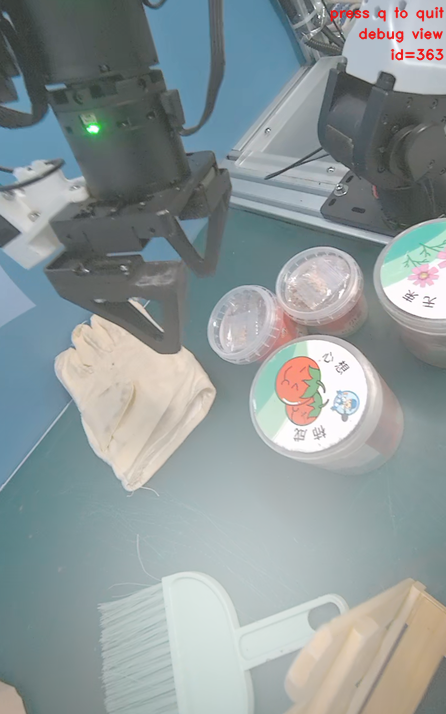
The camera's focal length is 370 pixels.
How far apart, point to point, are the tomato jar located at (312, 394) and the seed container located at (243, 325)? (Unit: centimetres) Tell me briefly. That's roughly 9.4cm.
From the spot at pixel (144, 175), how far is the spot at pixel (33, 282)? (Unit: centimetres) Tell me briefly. Around 30.1cm, point to point.
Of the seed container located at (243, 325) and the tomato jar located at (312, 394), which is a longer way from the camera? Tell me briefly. The seed container.
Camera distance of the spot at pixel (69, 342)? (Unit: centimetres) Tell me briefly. 51.0cm.
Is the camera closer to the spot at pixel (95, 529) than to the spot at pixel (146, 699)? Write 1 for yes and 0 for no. 0
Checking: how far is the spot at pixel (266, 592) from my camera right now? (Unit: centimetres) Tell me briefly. 29.7cm from the camera.
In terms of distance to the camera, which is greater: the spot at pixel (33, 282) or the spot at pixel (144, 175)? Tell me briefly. The spot at pixel (33, 282), I'd say.
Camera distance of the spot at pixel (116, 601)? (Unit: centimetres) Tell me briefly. The depth is 35.1cm.
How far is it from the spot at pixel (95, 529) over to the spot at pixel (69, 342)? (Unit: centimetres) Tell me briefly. roughly 22.9cm
